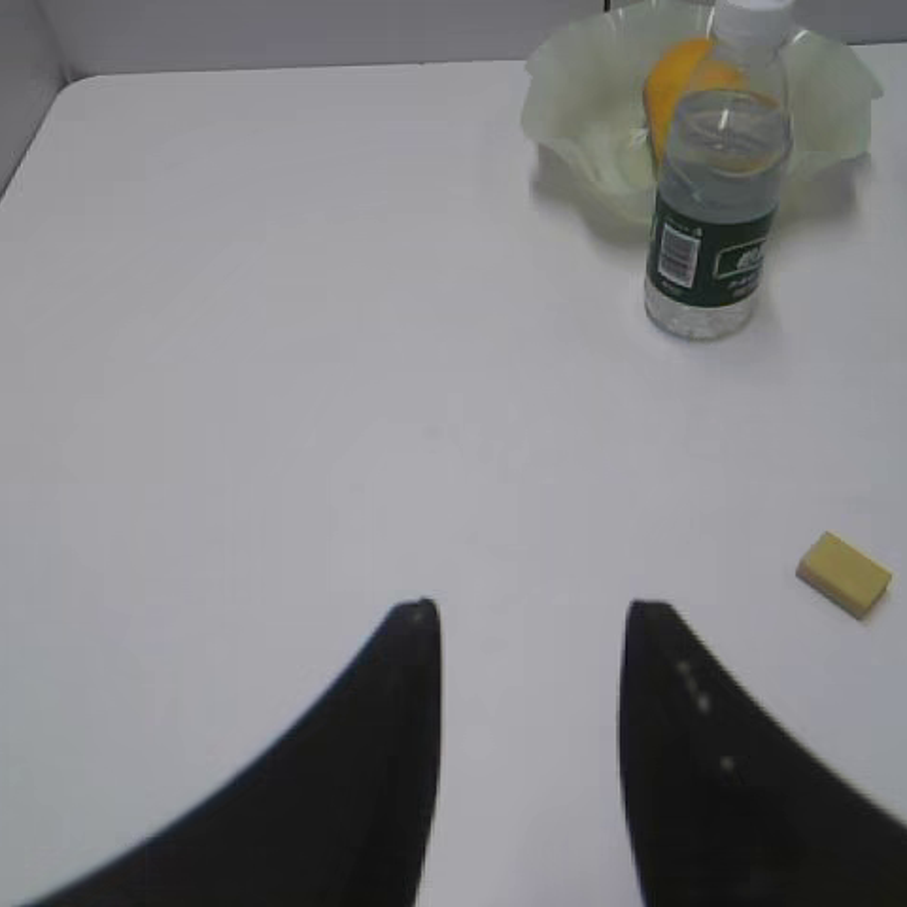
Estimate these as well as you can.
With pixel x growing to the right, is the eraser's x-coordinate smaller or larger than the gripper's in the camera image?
Larger.
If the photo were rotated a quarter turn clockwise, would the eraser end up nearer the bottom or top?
Bottom.
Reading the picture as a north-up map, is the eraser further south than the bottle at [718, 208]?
Yes.
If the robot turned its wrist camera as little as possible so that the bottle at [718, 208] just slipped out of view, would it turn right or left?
Left.
